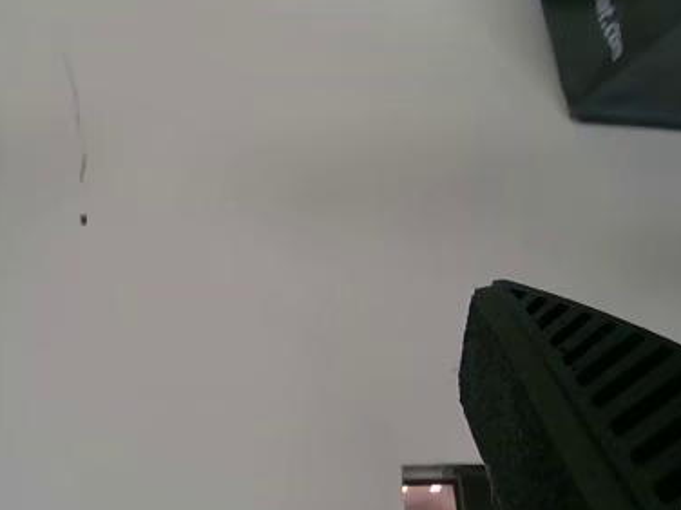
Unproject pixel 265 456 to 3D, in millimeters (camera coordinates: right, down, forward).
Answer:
(-44, 115, 403)

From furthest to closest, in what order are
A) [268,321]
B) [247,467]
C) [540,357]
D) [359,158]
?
1. [359,158]
2. [268,321]
3. [247,467]
4. [540,357]

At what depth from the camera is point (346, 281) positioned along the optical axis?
458mm

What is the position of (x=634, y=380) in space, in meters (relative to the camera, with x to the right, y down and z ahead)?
(0.036, 0.015, 0.092)

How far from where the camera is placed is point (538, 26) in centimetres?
59.3

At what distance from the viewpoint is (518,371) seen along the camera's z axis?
0.314 ft

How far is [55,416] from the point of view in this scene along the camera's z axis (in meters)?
0.374

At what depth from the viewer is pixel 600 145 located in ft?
1.853

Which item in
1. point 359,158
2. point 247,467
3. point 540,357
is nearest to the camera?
point 540,357

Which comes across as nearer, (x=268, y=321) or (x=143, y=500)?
(x=143, y=500)

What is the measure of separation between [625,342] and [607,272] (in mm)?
451

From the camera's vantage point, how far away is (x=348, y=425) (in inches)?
16.71

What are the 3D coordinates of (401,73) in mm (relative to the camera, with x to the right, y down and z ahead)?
(44, -135, 532)

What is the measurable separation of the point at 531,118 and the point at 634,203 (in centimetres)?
9.9

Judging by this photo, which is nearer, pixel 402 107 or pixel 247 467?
pixel 247 467

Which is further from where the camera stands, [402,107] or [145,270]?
[402,107]

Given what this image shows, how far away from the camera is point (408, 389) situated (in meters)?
0.445

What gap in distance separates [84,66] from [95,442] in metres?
0.246

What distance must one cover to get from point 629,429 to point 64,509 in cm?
34.7

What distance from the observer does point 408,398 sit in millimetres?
442

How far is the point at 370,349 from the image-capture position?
0.446 meters

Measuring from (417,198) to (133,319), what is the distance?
21.1cm

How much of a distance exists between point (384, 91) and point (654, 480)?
18.38 inches
